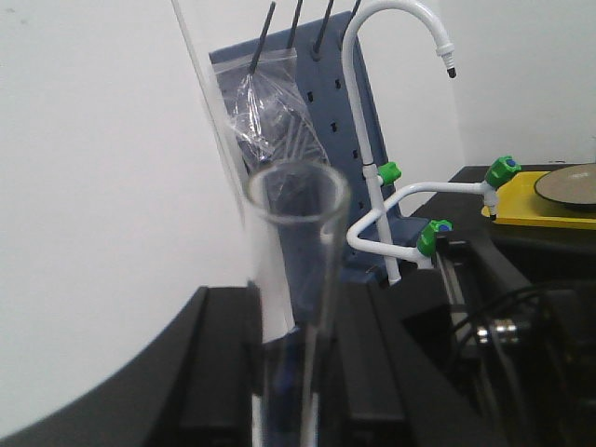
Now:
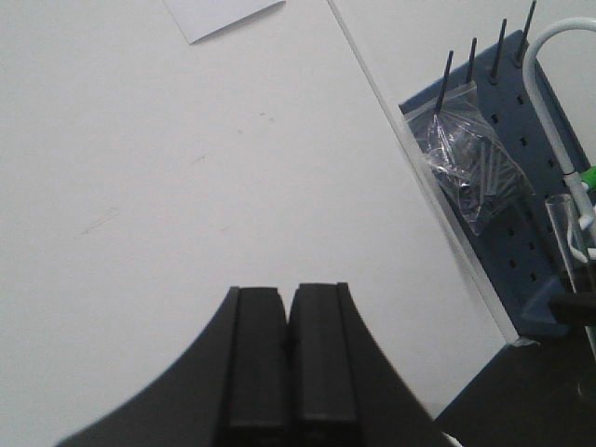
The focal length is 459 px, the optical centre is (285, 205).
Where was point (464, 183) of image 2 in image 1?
[265, 157]
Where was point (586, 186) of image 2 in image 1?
[380, 180]
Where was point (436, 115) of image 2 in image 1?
[249, 75]
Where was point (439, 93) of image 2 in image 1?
[255, 51]
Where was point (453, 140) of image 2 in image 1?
[262, 107]
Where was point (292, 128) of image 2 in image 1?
[58, 42]
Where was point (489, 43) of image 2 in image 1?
[317, 15]
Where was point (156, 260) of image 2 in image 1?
out of view
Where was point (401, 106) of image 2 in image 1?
[212, 55]
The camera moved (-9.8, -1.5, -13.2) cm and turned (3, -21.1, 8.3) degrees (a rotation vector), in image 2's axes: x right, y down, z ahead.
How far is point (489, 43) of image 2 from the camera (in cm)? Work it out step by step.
Match in image 1: (317, 15)
Lens distortion: small
Corrected for the turn = (317, 15) rotated by (-3, 21.1, -8.3) degrees = (467, 12)
Shift in y = 12 - 43 = -31 px
Pixels from centre = 12 - 205 = -193 px
Depth = (focal length * move down - pixels from centre * move ahead) / shift = (459 * (-1.5) - (-193) * (-13.2)) / (-31) = (-688.5 - 2547.6) / (-31) = -3236.1 / (-31) = 104.4 cm
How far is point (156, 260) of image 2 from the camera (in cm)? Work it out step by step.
Match in image 1: out of view, so can't triangulate
Depth ≈ 72.3 cm
